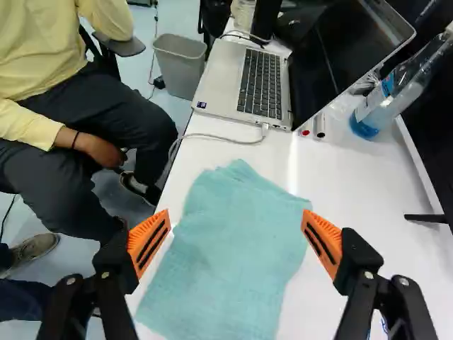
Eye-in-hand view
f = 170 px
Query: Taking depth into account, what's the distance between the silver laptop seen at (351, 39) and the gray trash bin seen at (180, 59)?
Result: 117.3 centimetres
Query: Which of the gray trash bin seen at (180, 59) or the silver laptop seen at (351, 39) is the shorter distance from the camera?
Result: The silver laptop
